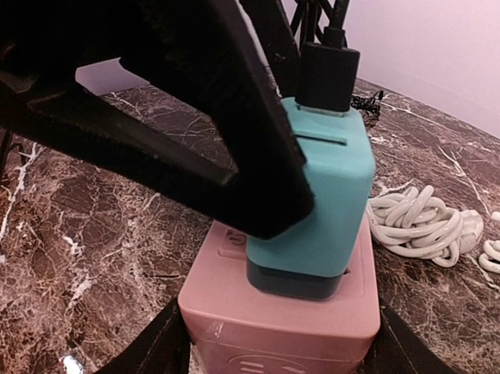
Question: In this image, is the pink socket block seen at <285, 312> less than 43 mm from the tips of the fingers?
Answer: Yes

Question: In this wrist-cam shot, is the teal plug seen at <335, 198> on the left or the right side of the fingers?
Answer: right

